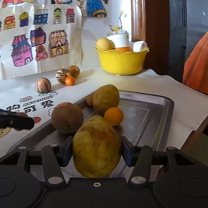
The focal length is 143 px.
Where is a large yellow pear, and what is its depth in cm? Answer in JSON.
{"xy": [96, 145], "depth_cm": 10.8}
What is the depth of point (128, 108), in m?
0.304
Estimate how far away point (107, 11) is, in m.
0.534
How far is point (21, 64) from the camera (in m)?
0.437
